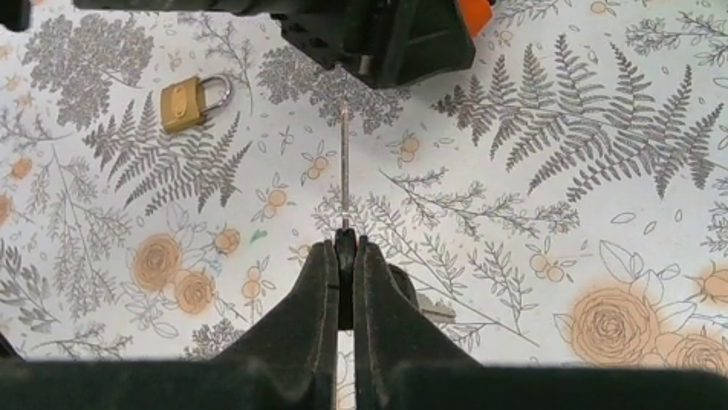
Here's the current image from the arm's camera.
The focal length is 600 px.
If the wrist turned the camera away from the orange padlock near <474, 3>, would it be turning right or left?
Left.
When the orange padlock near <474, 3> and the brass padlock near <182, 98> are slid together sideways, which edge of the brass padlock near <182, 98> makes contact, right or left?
Right.
